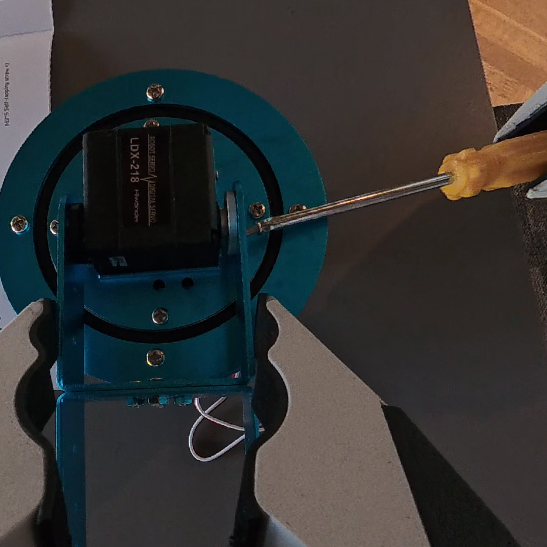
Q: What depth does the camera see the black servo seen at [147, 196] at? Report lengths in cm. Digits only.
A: 14.2
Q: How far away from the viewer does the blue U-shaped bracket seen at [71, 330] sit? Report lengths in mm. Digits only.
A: 132
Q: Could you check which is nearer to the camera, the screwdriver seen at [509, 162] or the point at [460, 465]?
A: screwdriver seen at [509, 162]
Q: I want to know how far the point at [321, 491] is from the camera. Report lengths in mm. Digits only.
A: 74
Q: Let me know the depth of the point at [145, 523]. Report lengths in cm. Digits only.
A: 20.2
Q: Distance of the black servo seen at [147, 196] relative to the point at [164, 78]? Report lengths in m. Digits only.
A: 0.063
